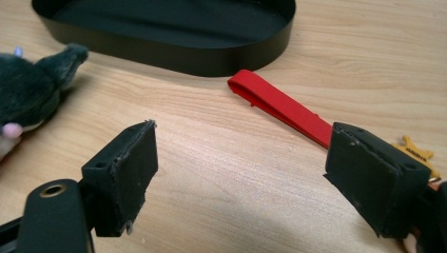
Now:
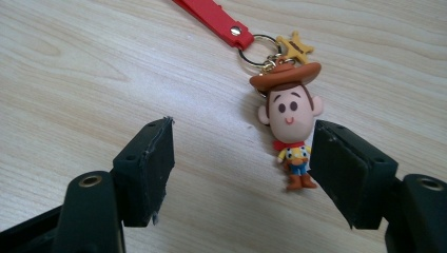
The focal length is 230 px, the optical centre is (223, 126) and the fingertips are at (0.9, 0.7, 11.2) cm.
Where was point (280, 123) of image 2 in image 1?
out of view
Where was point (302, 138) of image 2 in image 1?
out of view
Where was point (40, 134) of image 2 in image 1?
out of view
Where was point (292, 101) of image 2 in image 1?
out of view
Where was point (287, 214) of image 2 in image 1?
out of view
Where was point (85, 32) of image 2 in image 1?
[187, 149]
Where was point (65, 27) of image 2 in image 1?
[169, 146]
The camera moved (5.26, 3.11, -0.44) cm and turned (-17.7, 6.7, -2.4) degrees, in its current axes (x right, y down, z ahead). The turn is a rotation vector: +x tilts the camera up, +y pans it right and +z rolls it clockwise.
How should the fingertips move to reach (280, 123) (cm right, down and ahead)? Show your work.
Same point in image 1: out of view, so can't triangulate
Depth by eye ≈ 12.5 cm
Right of the camera = (x - centre x) * depth / focal length = (280 - 223) * 12.5 / 230 = 3.1 cm
Down from the camera = (y - centre y) * depth / focal length = (123 - 126) * 12.5 / 230 = -0.2 cm
From the fingertips = (right, down, depth) - fingertips = (3.1, -0.2, 12.5) - (0.9, 0.7, 11.2) = (2.2, -0.9, 1.3) cm
Would closing now pinch that exact spot? maybe
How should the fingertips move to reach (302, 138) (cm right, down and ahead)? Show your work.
Same point in image 1: out of view, so can't triangulate
Depth by eye ≈ 12.6 cm
Right of the camera = (x - centre x) * depth / focal length = (302 - 223) * 12.6 / 230 = 4.3 cm
Down from the camera = (y - centre y) * depth / focal length = (138 - 126) * 12.6 / 230 = 0.7 cm
From the fingertips = (right, down, depth) - fingertips = (4.3, 0.7, 12.6) - (0.9, 0.7, 11.2) = (3.4, 0.0, 1.4) cm
Would closing now pinch that exact spot? maybe
